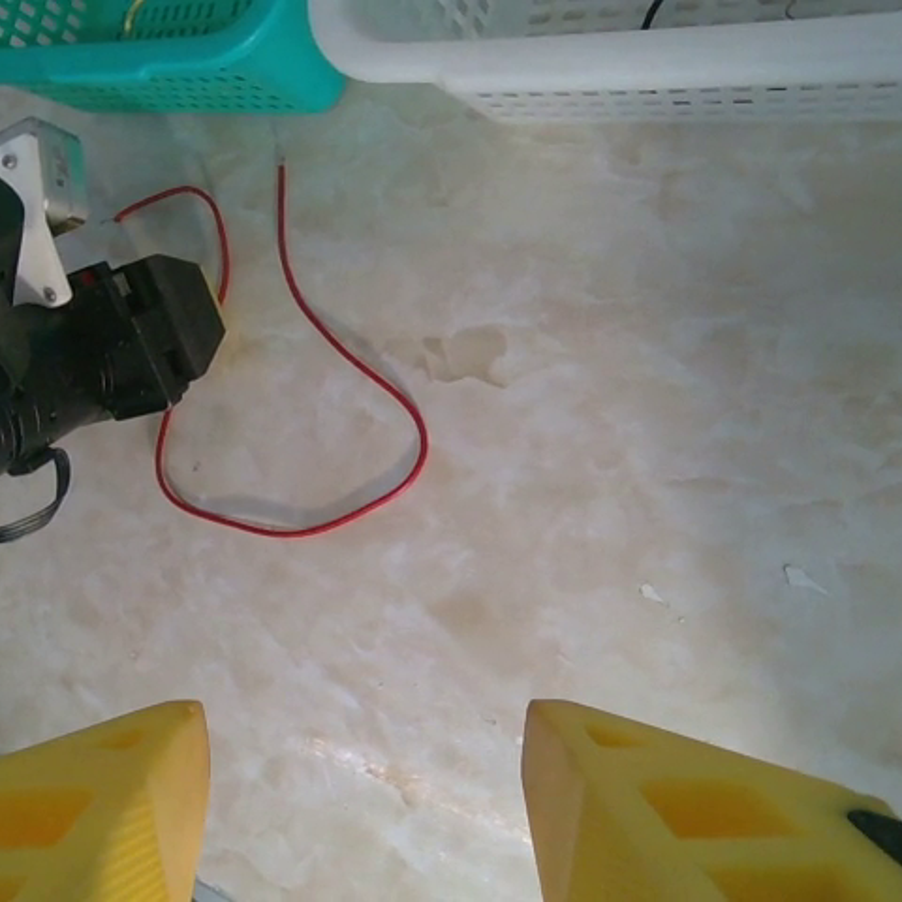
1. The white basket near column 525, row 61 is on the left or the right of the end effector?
Right.
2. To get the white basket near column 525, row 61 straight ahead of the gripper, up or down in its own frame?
Up.
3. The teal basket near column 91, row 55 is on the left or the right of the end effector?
Left.
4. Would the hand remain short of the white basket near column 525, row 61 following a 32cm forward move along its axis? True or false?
False.
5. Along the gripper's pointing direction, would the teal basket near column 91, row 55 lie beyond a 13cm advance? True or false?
True.
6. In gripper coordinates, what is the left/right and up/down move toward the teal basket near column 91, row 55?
Left: 11.6cm and up: 9.2cm.
